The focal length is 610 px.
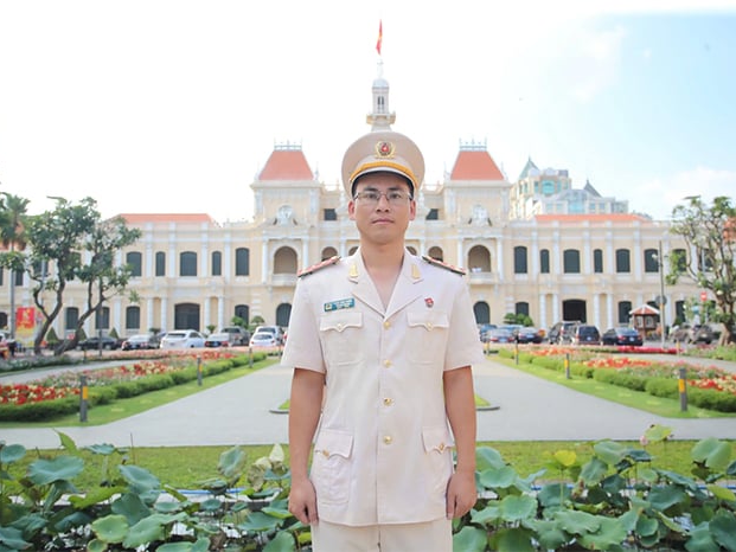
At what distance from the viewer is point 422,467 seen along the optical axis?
7.16ft

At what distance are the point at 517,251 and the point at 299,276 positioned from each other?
46559mm

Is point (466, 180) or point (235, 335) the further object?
point (466, 180)

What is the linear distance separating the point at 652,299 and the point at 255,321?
98.7ft

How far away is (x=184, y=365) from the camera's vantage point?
1780 cm

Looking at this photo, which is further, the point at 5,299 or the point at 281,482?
the point at 5,299

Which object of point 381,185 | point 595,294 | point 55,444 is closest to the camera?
point 381,185

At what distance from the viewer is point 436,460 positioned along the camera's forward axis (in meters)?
2.21

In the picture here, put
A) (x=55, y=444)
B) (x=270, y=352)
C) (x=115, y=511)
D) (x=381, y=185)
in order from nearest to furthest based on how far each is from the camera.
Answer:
1. (x=381, y=185)
2. (x=115, y=511)
3. (x=55, y=444)
4. (x=270, y=352)

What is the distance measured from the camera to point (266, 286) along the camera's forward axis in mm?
46125

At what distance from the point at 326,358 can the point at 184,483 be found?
3.91 meters

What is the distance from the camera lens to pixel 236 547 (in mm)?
3628

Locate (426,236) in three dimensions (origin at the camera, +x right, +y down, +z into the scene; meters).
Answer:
(4.48, -3.07, 46.87)

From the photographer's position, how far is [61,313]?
4539 cm

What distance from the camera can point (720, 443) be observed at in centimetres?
391

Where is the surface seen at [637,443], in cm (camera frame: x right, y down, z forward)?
(319, 199, 715)

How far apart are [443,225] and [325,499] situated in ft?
149

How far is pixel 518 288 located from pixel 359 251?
45720mm

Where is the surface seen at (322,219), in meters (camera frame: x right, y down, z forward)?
(-3.72, -4.67, 50.62)

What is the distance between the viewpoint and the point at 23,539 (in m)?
3.59

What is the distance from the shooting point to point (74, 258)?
23491 mm

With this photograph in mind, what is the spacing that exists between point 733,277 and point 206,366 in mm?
21838
